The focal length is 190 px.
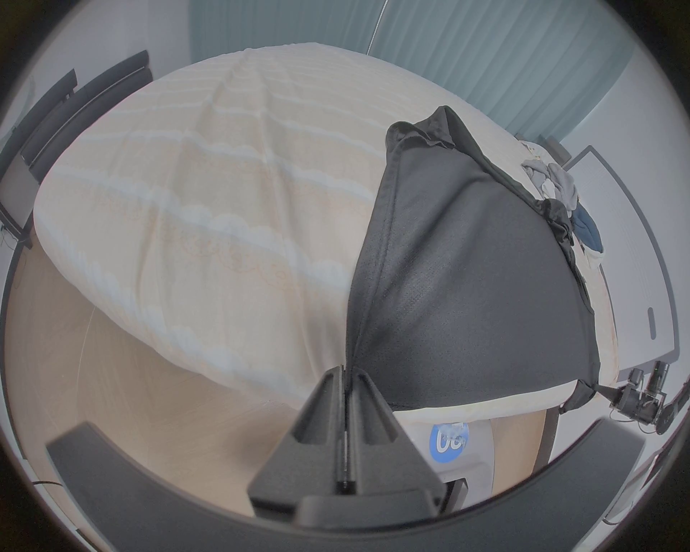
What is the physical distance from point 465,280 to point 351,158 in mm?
149

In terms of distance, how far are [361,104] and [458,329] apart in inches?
12.83

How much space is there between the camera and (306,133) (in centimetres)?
15.9

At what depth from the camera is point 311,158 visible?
14.6 centimetres

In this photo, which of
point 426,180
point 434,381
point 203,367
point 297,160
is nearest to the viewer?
point 203,367

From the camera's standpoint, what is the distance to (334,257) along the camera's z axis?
0.116 meters

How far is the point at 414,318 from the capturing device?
0.118 m

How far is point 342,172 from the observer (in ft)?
0.483

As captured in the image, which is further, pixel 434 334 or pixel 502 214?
pixel 502 214

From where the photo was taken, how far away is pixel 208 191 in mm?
109

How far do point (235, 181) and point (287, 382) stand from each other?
14.0 cm

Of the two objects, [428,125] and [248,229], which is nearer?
[248,229]

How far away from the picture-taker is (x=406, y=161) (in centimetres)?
17.3

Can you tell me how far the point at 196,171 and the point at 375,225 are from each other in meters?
0.148

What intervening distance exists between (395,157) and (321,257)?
0.140 m

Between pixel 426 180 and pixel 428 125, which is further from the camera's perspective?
pixel 428 125

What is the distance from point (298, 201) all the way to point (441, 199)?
130 millimetres

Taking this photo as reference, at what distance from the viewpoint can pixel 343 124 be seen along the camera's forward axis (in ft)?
0.598

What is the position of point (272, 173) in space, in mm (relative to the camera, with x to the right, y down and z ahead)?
(-55, -79, 129)

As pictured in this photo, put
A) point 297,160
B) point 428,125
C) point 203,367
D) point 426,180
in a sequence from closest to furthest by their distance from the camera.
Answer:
point 203,367
point 297,160
point 426,180
point 428,125

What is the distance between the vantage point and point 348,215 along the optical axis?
5.17 inches

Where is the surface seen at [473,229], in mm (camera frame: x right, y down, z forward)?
(126, -45, 155)

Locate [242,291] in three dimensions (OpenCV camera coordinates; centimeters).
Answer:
(-5.5, 0.8, 9.4)
